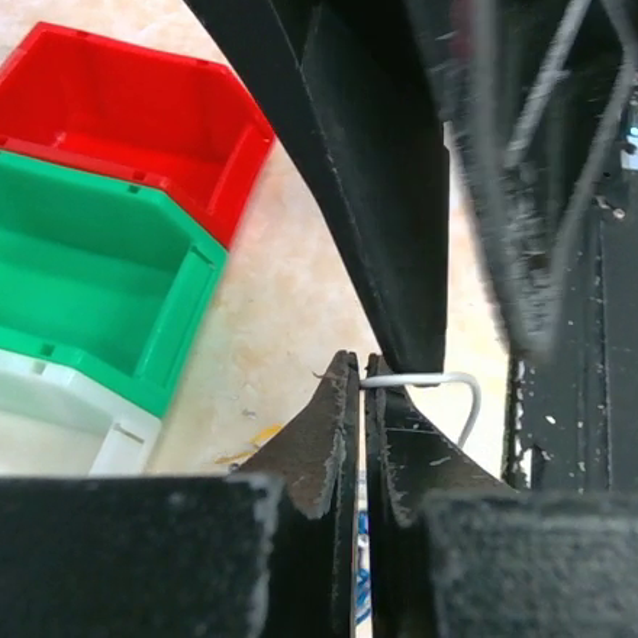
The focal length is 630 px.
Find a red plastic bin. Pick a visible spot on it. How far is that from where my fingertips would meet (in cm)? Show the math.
Where the fingertips would meet: pixel (364, 371), depth ≈ 14.9 cm
Red plastic bin: pixel (138, 115), depth ≈ 48.2 cm
Ahead = object depth - fingertip depth = 48.2 - 14.9 = 33.3 cm
Right of the fingertips ≈ -17.4 cm
Down from the fingertips ≈ -15.4 cm
Distance = √(ahead² + right² + down²) = √(33.3² + (-17.4)² + (-15.4)²) = 40.6 cm
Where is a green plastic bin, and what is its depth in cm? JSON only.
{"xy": [31, 257], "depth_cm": 43.0}
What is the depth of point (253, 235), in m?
0.467
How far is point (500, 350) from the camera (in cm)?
44.5
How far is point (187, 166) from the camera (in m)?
0.497
